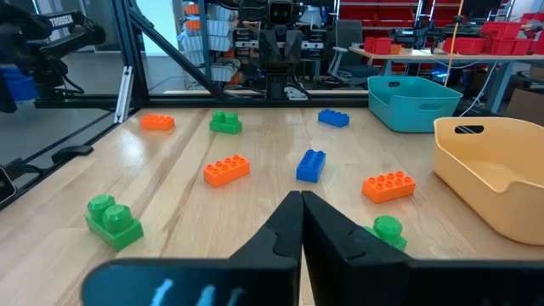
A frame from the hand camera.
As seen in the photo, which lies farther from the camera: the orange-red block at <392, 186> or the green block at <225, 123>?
green block
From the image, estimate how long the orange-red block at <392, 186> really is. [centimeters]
7.0
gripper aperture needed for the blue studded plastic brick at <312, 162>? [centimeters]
3.1
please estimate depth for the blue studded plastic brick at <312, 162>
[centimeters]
41.3
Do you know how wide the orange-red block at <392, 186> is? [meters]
0.036
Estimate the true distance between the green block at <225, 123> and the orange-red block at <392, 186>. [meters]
0.337
